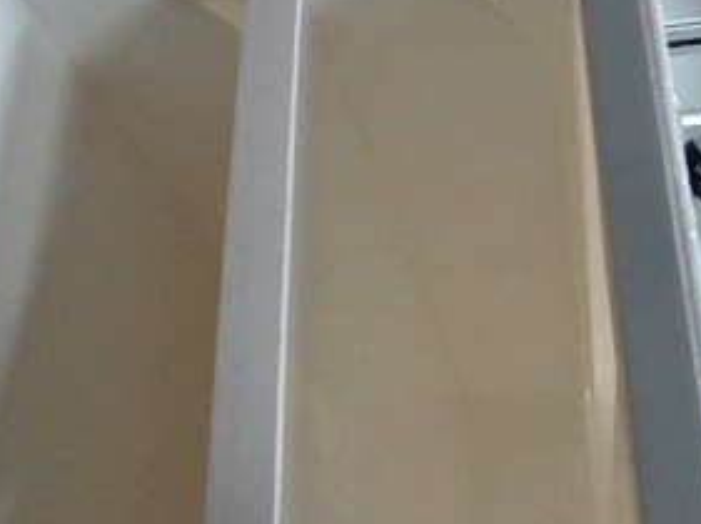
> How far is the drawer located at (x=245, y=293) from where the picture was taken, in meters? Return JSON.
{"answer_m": 0.160}
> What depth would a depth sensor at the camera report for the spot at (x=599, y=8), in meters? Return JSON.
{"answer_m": 0.172}
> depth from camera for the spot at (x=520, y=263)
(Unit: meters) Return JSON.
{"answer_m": 0.196}
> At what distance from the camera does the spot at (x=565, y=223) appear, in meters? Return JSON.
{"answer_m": 0.194}
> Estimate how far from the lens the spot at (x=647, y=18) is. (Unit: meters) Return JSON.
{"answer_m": 0.168}
